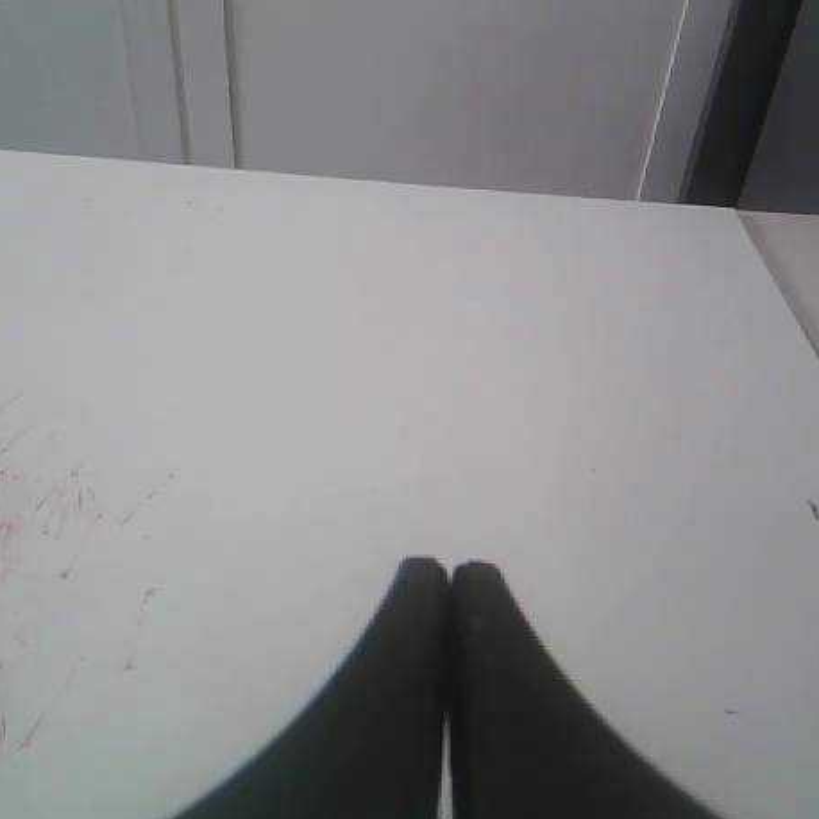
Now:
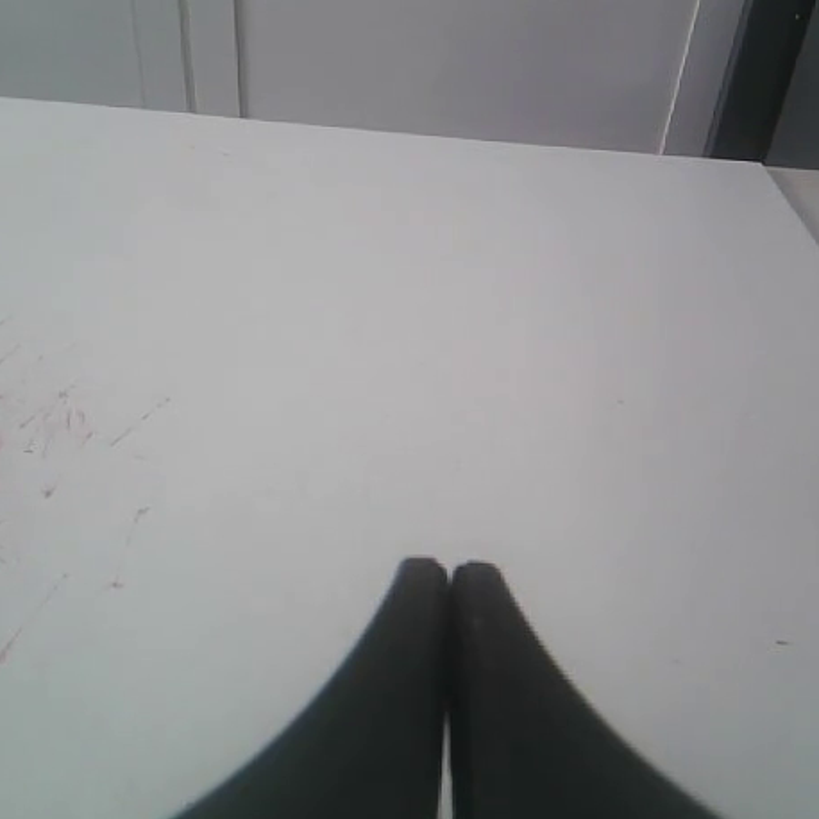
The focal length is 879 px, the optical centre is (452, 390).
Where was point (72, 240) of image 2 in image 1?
[76, 309]
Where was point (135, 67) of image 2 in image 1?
[128, 104]
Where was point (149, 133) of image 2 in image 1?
[146, 190]
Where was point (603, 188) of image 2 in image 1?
[580, 241]
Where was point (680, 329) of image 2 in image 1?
[650, 392]
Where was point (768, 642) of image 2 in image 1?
[720, 711]
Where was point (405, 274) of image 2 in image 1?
[391, 338]
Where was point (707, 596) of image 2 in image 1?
[667, 666]
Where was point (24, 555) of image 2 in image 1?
[44, 638]
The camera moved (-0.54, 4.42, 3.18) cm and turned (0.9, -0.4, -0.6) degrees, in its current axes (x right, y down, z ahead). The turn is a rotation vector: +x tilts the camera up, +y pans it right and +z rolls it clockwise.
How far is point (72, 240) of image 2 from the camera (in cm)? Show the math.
Same point in image 1: (76, 309)
Lens distortion: small
Corrected for the turn = (76, 309) rotated by (-0.9, 0.4, 0.6) degrees = (85, 319)
Shift in y = 319 - 240 = 79 px
Pixels from centre = 319 - 390 = -71 px
Depth = (focal length · move down - pixels from centre · move ahead) / shift = (879 · 4.42 - (-71) · 3.18) / 79 = (3885.18 - (-225.78)) / 79 = 4110.96 / 79 = 52.0 cm
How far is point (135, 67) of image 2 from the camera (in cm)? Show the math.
Same point in image 1: (128, 104)
Lens distortion: small
Corrected for the turn = (128, 104) rotated by (-0.9, 0.4, 0.6) degrees = (139, 117)
Shift in y = 117 - 67 = 50 px
Pixels from centre = 117 - 390 = -273 px
Depth = (focal length · move down - pixels from centre · move ahead) / shift = (879 · 4.42 - (-273) · 3.18) / 50 = (3885.18 - (-868.14)) / 50 = 4753.32 / 50 = 95.1 cm
